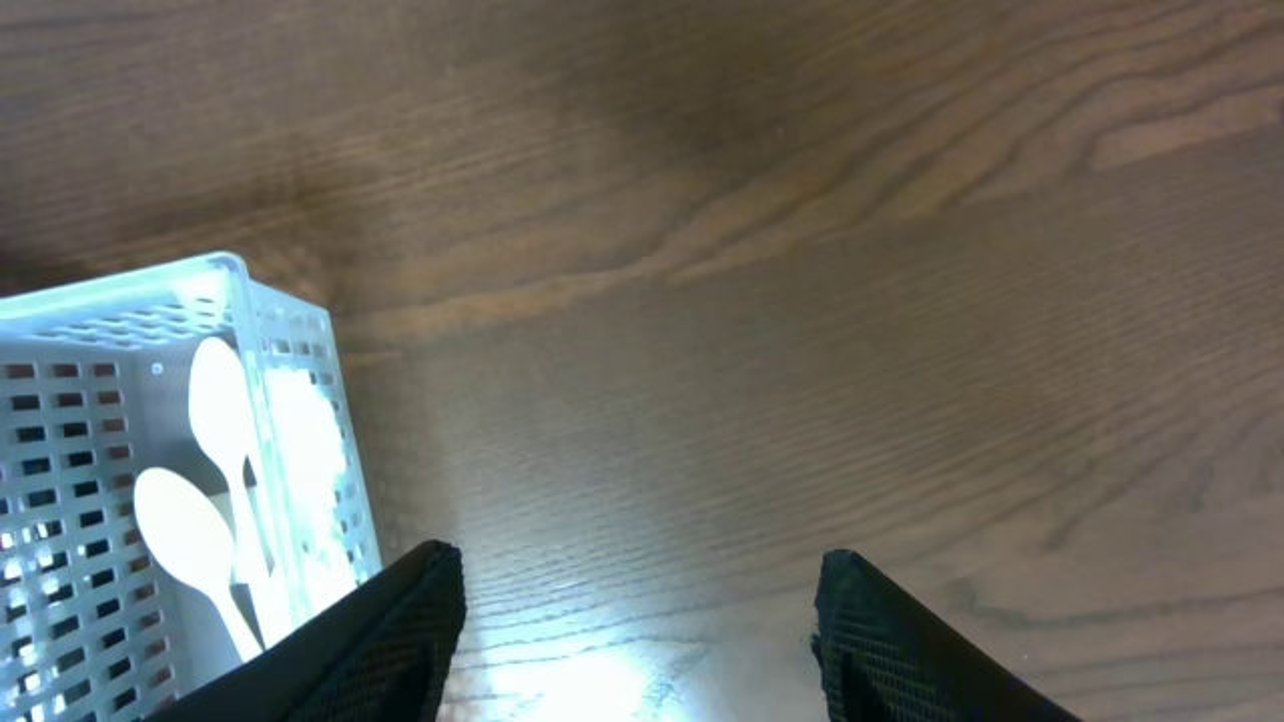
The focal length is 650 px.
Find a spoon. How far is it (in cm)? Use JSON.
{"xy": [181, 522], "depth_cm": 30.4}
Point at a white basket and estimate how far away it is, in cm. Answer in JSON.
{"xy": [113, 638], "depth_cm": 28.8}
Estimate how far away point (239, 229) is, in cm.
32.9
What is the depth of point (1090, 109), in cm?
33.1
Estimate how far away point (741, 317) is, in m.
0.33
